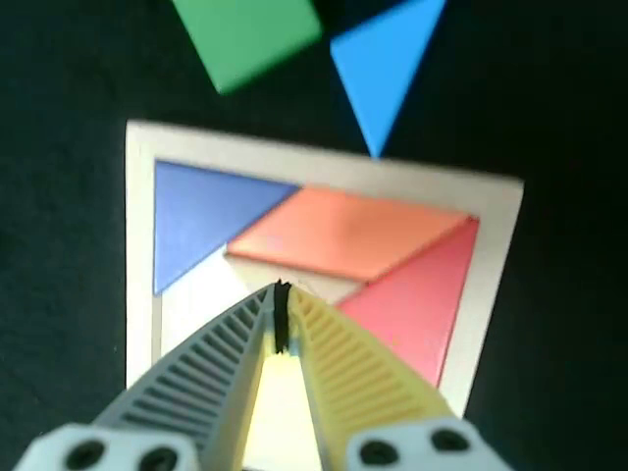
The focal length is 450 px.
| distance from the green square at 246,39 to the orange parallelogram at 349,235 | 6 cm |
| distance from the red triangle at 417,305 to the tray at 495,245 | 3 cm |
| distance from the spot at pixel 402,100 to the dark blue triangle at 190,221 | 8 cm |
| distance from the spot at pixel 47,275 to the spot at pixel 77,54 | 8 cm |
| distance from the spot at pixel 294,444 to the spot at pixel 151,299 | 7 cm |
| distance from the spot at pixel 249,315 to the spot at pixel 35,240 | 11 cm |
